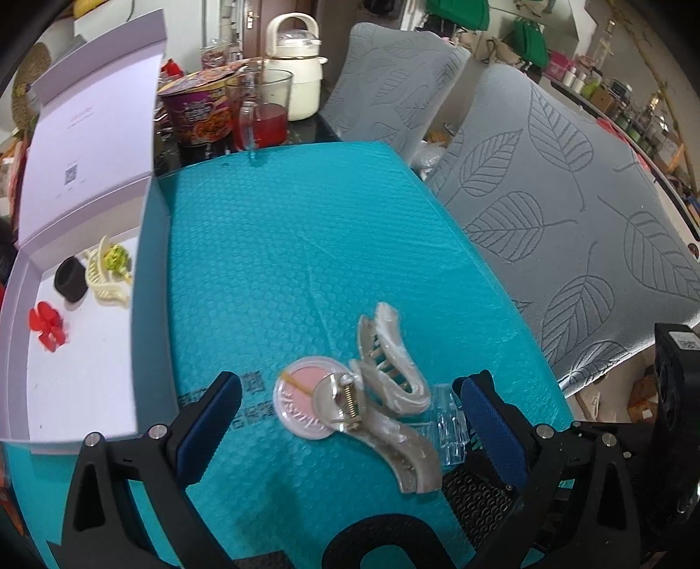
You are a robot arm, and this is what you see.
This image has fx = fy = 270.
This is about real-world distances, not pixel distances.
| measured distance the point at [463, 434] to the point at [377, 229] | 190mm. |
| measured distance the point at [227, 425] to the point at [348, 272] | 156mm. |
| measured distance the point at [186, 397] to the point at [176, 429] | 111mm. |
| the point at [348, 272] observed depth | 221mm. |
